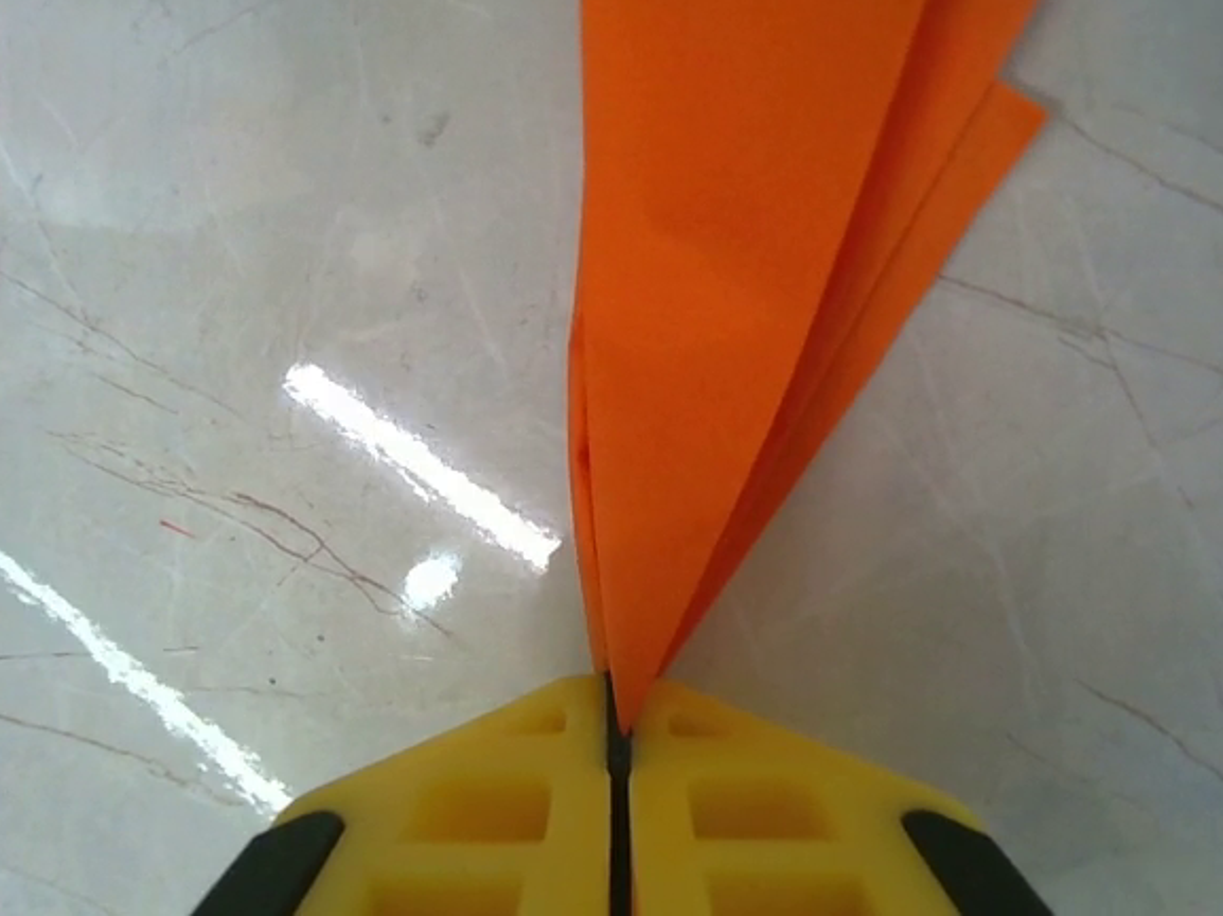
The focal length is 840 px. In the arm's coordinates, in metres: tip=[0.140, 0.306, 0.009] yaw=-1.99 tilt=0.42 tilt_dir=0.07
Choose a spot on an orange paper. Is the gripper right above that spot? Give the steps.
Orange paper: at (766, 217)
Going straight down, the gripper lands at: (623, 717)
Offset right in the image ≈ 0.015 m
Offset up in the image ≈ 0.055 m
Image right, in the arm's axes = (cos(yaw), sin(yaw)) = (cos(-1.99), sin(-1.99)) = (-0.407, -0.913)
Image up, in the arm's axes = (-sin(yaw), cos(yaw)) = (0.913, -0.407)
Move = offset right · image right + offset up · image up = 0.015 · (-0.407, -0.913) + 0.055 · (0.913, -0.407) = (0.044, -0.036) m
Goal = tip + move = (0.140, 0.306) + (0.044, -0.036) = (0.184, 0.270) m
Distance to move = √(0.044² + (-0.036)²) = 0.057 m
Lined up (within 0.02 m)? 0.057 ≥ 0.02, so no
